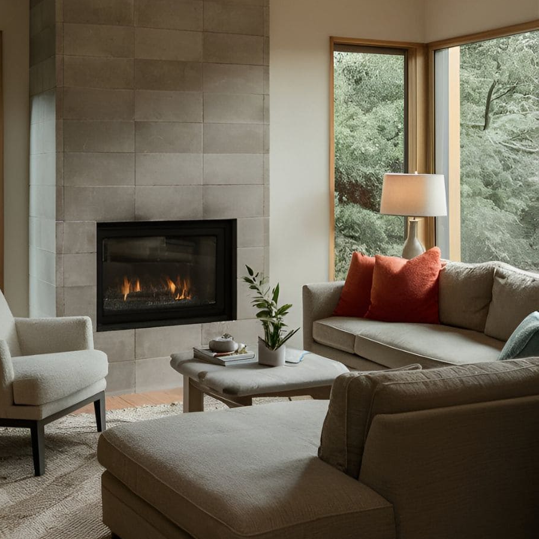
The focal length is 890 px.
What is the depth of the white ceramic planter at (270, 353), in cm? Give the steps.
Endpoints: (259, 337), (259, 364)
True size ≈ 13.0 cm
Apparent size = 364 − 337 = 27 px
Depth = focal length × true size / apparent size = 890 × 13.0 / 27 = 428.5 cm
